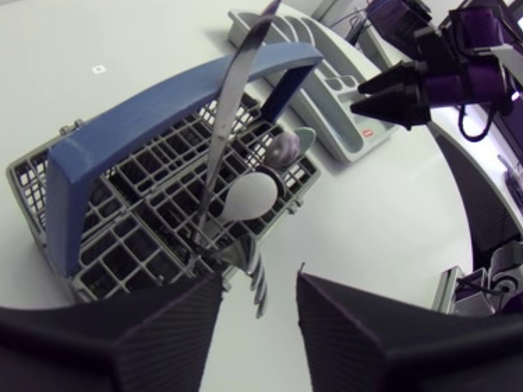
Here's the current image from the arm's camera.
**Grasp planning: width of the spoon? Use cm.**
3.4

**Of the blue handle and the spoon, which has the smaller depth?**
blue handle

